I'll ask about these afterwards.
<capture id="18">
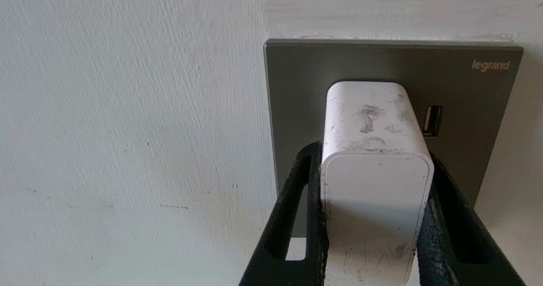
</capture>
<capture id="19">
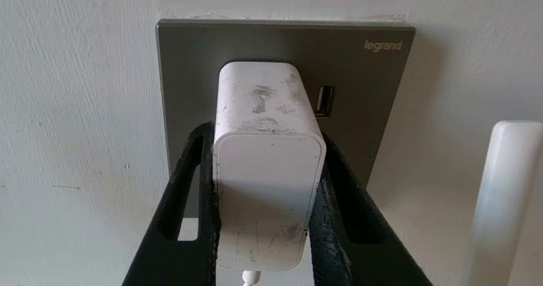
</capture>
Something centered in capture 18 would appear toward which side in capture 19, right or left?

left

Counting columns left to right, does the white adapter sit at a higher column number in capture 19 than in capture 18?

no

